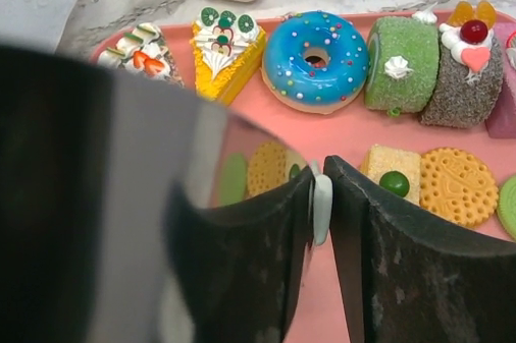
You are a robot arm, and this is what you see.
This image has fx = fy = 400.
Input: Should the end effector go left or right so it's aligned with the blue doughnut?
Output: Relative to my fingers, the blue doughnut is on my right.
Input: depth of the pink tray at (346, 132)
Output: The z-distance from the camera to the pink tray is 0.255 m.
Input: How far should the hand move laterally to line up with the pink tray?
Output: The sideways correction needed to align the end effector with the pink tray is 0.064 m right.
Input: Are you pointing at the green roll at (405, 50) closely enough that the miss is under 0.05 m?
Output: No.
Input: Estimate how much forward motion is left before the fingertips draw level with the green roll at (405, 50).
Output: Moving straight along its axis, the tool tip reaches the level of the green roll at (405, 50) after 0.092 m.
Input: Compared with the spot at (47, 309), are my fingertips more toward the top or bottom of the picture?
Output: The fingertips are nearer the top of the picture than the spot at (47, 309).
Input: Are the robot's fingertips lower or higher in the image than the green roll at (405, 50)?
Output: The robot's fingertips are lower in the image.
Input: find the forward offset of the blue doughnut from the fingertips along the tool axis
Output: Looking down the gripper's axis, the fingertips are behind the blue doughnut by 0.121 m.
